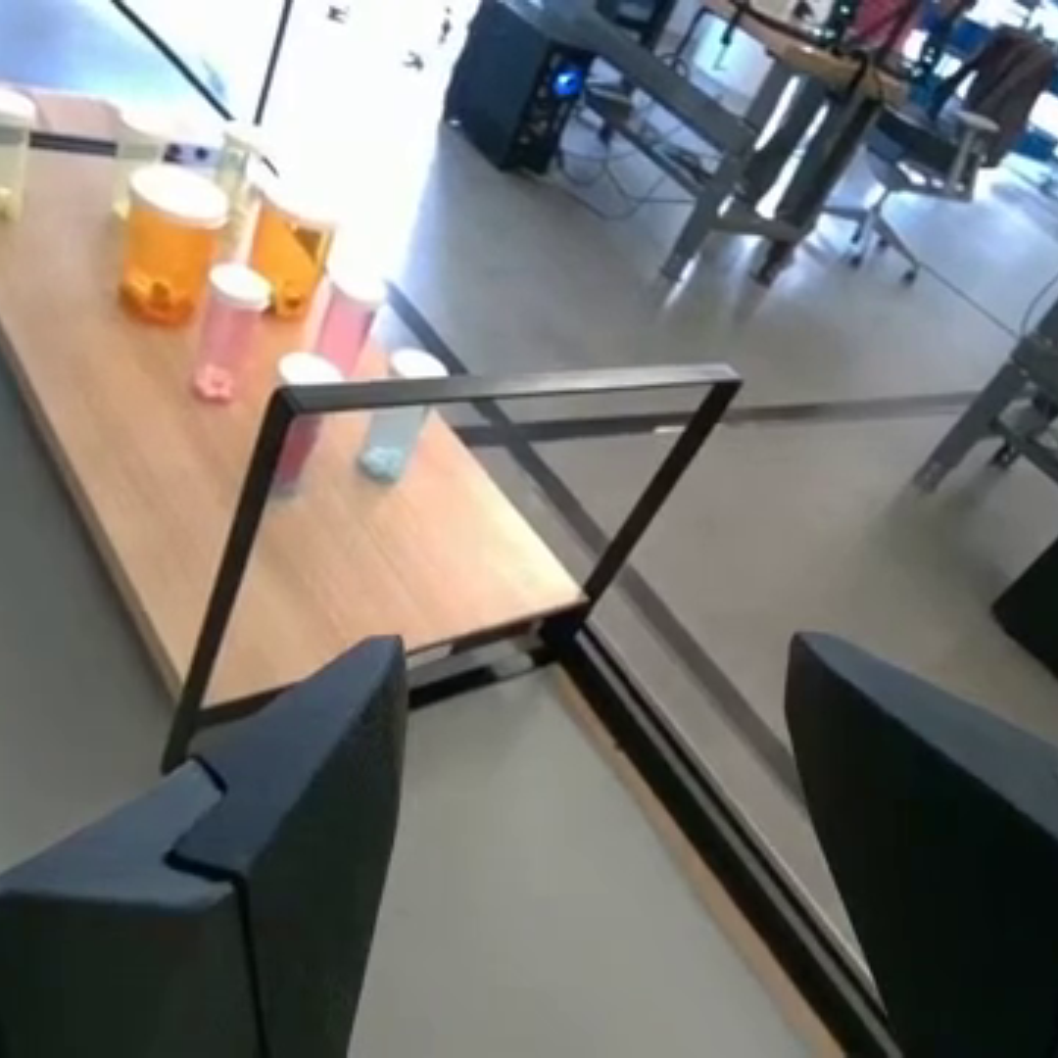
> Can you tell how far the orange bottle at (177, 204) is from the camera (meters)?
Approximately 0.443 m.
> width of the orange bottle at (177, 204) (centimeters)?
roughly 4.2 cm
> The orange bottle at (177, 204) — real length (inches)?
Probably 2.9 in.
